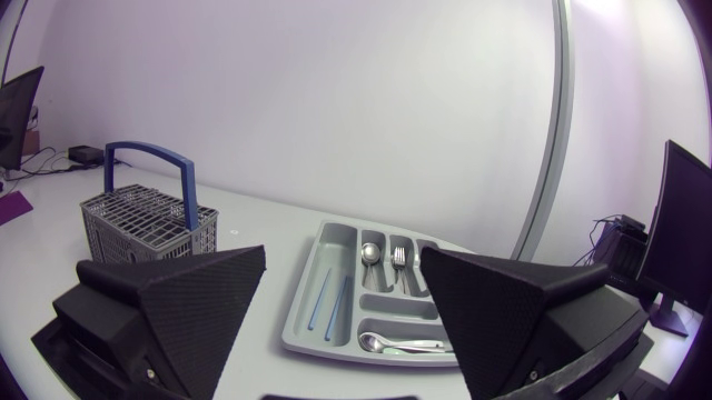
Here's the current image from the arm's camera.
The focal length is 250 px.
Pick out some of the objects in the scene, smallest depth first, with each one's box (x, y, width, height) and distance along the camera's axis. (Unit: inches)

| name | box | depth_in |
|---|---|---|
| silver spoon | [358, 332, 94, 21] | 11.6 |
| gray cutlery tray | [281, 221, 176, 146] | 15.1 |
| silver spoon | [362, 242, 18, 48] | 21.3 |
| silver fork | [392, 247, 19, 49] | 21.6 |

